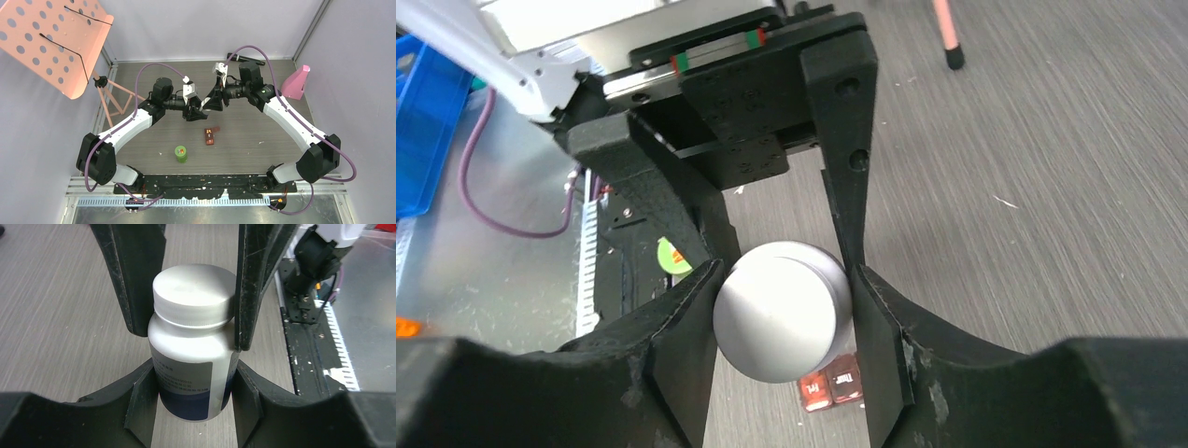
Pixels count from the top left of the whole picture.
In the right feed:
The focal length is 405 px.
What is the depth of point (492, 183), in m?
0.645
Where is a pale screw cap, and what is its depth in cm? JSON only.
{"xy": [784, 308], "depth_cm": 12.3}
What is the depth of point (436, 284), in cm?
59.6
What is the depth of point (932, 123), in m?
0.455
